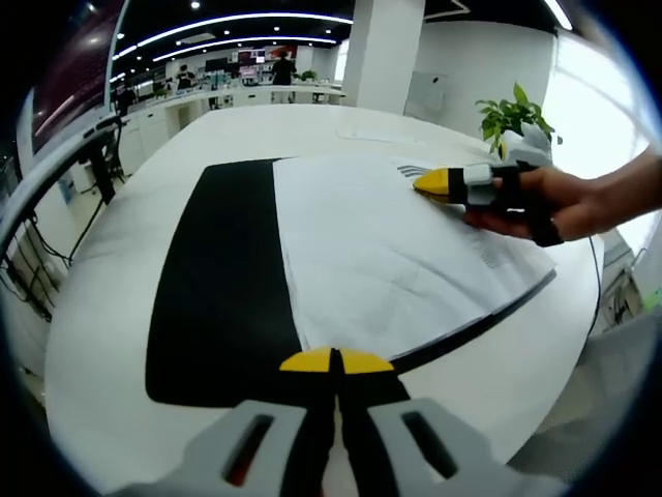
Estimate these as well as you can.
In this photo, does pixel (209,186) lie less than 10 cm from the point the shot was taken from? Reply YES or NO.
NO.
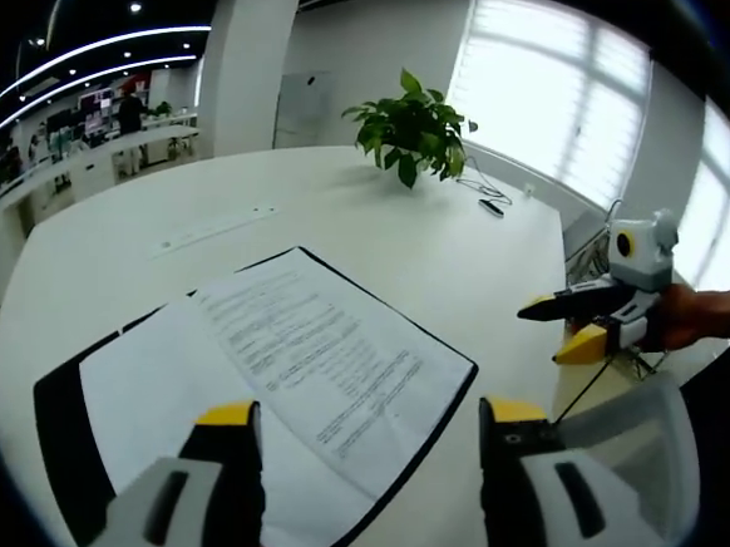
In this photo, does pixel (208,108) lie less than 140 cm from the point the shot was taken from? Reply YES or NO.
NO.
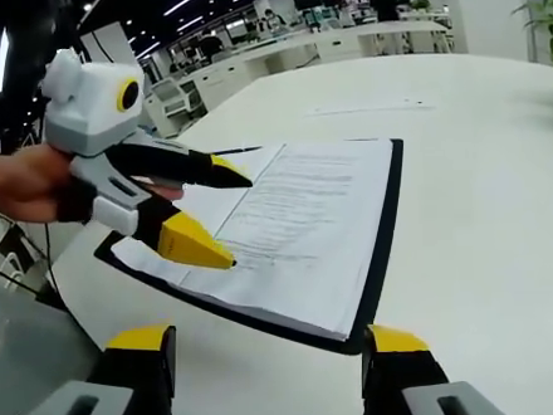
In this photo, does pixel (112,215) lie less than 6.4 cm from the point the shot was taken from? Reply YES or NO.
NO.
